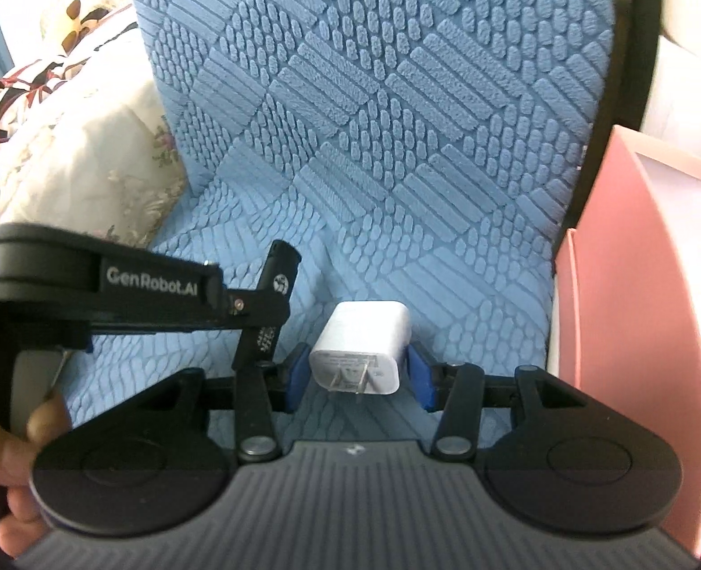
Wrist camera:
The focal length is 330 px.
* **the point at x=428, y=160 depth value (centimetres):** 21.7
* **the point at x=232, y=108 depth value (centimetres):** 24.8
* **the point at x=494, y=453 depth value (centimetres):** 5.3
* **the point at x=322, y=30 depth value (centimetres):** 17.1
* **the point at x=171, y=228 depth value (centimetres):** 30.5
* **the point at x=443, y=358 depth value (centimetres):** 18.8
